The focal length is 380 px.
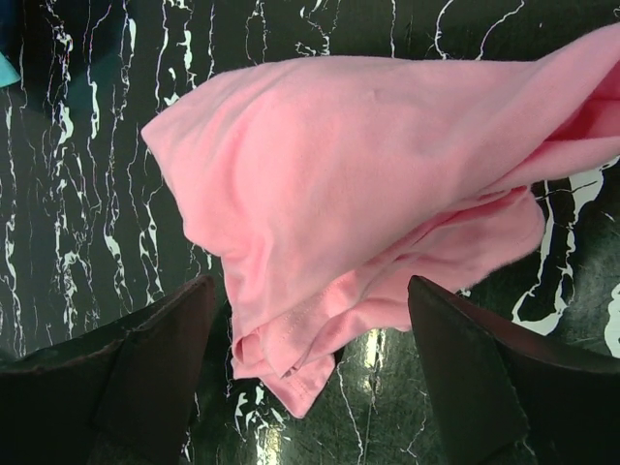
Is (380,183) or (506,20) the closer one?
(380,183)

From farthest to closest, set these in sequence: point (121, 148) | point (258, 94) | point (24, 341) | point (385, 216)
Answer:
point (24, 341)
point (121, 148)
point (258, 94)
point (385, 216)

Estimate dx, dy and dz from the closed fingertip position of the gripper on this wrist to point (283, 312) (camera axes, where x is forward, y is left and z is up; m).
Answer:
(0.044, 0.014, -0.019)

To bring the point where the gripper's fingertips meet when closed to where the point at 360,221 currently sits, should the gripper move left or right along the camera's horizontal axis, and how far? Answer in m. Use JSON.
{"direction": "right", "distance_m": 0.021}

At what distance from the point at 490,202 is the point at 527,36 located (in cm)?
9.3

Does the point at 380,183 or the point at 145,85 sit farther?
the point at 145,85

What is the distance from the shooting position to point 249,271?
214 millimetres

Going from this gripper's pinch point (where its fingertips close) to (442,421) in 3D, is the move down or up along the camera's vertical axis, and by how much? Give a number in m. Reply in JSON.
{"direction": "down", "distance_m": 0.036}

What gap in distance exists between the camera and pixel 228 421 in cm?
29.8

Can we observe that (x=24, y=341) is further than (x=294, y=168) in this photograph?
Yes

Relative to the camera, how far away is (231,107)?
208 millimetres

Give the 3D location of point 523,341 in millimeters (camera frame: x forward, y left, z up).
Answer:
(83, -46, -23)

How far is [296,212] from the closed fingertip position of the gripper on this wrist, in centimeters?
4.0

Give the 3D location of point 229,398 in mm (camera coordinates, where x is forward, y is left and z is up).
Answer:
(295, 66, -127)

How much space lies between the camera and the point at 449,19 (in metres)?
0.193

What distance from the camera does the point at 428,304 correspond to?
124 millimetres

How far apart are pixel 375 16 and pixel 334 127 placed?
9.7cm

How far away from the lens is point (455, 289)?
0.183 metres

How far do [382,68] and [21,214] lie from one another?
1.539ft

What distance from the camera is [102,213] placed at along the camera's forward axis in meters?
0.362

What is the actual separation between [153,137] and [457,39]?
0.645ft

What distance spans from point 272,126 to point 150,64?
195 mm

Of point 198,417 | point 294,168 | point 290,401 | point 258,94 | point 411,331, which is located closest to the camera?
point 294,168

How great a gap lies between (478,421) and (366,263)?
8.6cm

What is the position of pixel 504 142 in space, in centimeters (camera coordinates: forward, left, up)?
(12.1, -6.1, 3.0)

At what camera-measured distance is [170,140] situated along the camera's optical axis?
0.791 feet

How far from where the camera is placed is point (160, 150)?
9.82 inches
